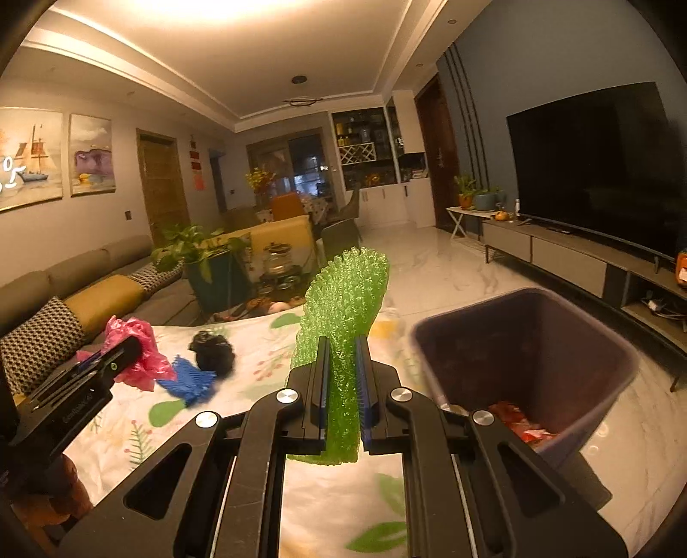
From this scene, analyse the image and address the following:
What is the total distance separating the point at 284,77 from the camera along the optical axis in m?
2.833

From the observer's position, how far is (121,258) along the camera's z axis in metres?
1.617

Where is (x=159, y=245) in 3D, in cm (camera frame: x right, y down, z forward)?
(-207.0, -42.0, 249.5)

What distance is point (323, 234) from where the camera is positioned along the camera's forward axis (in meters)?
2.064

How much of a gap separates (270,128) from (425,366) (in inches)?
208.14

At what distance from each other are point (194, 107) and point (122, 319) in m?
2.951

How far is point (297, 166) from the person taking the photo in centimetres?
464.2

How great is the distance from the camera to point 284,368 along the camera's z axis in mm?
334

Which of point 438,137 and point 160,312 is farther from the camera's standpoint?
point 438,137

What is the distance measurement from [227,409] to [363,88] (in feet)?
16.298

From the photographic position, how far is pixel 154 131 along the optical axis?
2.268 metres

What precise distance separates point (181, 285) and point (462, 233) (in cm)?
308.6

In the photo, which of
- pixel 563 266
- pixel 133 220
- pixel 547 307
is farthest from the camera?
pixel 133 220

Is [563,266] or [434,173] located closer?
[563,266]

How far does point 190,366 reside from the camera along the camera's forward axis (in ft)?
1.247

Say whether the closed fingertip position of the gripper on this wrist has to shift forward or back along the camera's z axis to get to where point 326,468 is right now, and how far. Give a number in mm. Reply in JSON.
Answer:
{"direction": "forward", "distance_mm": 63}

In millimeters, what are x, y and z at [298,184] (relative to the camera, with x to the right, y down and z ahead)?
(-821, -1835, 4745)

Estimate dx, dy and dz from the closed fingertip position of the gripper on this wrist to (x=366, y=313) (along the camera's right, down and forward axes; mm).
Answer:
(12, -21, 7)

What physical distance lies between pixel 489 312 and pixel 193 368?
465mm

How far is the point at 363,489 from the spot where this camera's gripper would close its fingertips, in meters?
0.140

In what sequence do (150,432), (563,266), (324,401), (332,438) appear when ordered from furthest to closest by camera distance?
1. (563,266)
2. (150,432)
3. (332,438)
4. (324,401)

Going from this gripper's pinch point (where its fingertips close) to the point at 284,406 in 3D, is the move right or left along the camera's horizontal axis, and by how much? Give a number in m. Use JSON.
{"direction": "left", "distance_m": 0.018}

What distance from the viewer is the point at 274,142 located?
4.463 meters

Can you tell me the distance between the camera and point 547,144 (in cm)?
118.6

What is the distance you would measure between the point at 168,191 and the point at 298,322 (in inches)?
131.11

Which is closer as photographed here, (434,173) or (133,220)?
(133,220)

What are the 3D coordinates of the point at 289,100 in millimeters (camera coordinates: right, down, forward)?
(-733, -2507, 3008)
